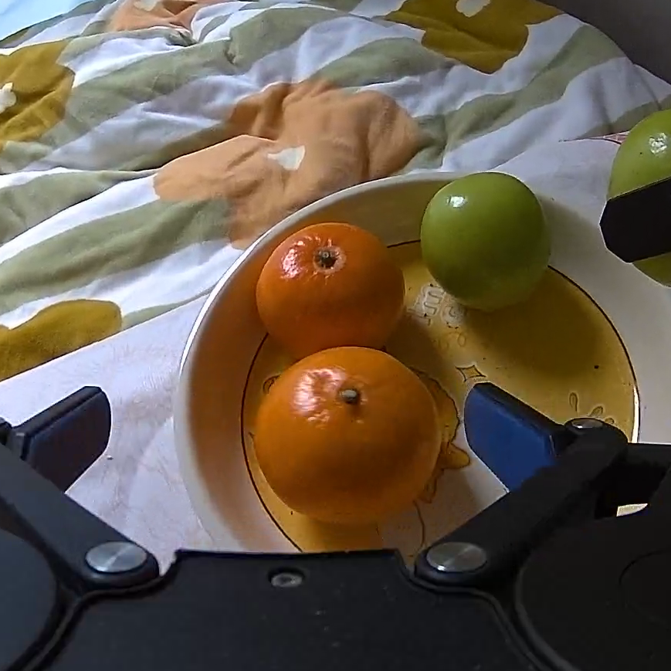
**Question:** Compared with the small orange fruit near [344, 431], is the small green fruit near [482, 228] down or up in the picture?
**Answer:** up

**Question:** Is the small orange fruit near [344, 431] less wide than 4 cm?
**Answer:** No

**Question:** Someone wants to drag the small orange fruit near [344, 431] to the small green fruit near [482, 228]. Do they drag it right or left in the picture?
**Answer:** right

